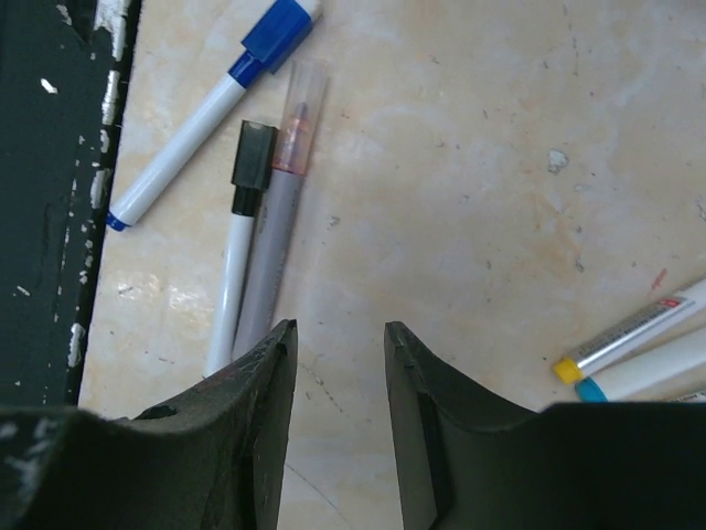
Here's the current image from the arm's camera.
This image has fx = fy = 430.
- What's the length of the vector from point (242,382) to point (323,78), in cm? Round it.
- Roughly 11 cm.
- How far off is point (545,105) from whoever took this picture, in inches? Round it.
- Roughly 6 in.
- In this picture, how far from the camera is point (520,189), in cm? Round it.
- Roughly 17 cm.
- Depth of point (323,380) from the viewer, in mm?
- Roughly 181 mm.
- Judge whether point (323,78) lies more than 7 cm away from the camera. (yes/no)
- Yes.
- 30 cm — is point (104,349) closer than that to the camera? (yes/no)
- Yes.
